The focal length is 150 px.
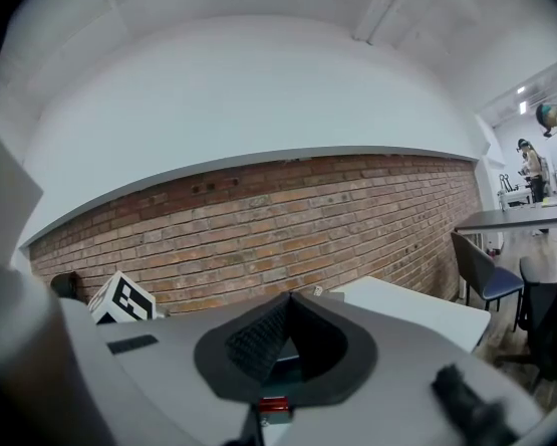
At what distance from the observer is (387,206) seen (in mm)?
794

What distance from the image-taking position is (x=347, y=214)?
2.478 feet

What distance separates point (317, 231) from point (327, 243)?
0.265 feet

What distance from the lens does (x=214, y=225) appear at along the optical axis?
0.678 m

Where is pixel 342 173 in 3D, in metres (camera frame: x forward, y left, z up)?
(0.773, -0.355, 0.277)

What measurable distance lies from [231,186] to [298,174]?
1.108 ft

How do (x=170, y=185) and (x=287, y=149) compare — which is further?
(x=170, y=185)

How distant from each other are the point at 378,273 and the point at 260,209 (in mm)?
754

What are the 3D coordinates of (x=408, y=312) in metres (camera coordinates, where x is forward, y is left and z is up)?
(0.349, -0.415, -0.297)

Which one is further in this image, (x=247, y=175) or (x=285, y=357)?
(x=247, y=175)

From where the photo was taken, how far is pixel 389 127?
0.698m

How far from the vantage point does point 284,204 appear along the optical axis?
0.722 metres

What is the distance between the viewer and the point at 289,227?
715 millimetres

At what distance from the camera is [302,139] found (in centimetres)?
61.6

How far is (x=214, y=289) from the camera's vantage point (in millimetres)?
653

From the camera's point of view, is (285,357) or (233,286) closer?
(285,357)

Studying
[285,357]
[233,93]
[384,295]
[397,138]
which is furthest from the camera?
[397,138]

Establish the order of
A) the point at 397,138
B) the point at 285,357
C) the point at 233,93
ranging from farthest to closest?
the point at 397,138 > the point at 233,93 > the point at 285,357

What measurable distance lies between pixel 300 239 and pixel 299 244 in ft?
0.080

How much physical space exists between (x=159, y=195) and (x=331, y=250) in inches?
36.02

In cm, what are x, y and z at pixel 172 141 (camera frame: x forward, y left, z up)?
(54.9, 47.3, 35.4)

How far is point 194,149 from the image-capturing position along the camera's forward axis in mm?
558

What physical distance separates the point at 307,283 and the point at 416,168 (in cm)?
118.8
